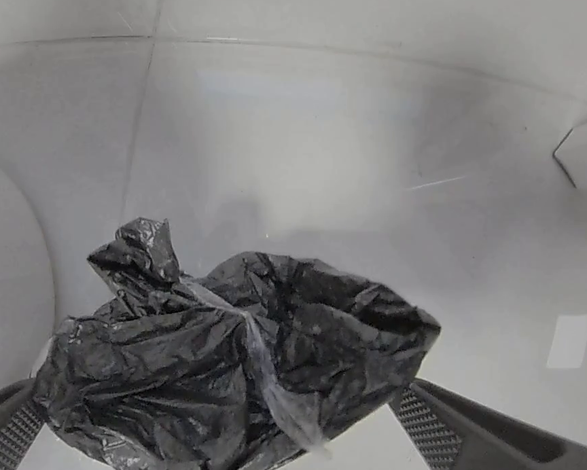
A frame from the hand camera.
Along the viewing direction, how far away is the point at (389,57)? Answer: Looks like 17.6 cm.
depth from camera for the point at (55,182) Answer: Approximately 17.3 cm.
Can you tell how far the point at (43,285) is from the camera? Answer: I'd say 16.4 cm.
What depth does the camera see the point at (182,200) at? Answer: The depth is 17.6 cm.
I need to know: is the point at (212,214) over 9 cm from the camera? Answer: yes
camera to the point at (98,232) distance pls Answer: About 17.5 cm from the camera.
